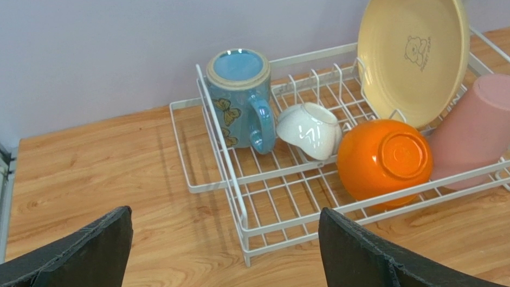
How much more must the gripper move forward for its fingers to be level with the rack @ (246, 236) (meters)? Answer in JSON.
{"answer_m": 0.114}
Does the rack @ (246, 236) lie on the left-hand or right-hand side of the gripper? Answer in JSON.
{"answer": "right"}
